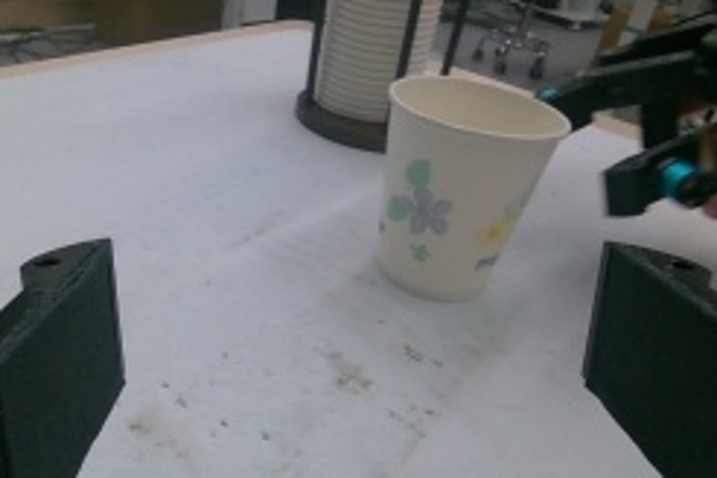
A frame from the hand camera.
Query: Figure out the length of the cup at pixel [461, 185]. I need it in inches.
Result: I'd guess 3.9 inches.
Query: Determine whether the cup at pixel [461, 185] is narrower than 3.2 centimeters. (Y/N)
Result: N.
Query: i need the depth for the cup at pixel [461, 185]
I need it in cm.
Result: 24.6 centimeters from the camera.
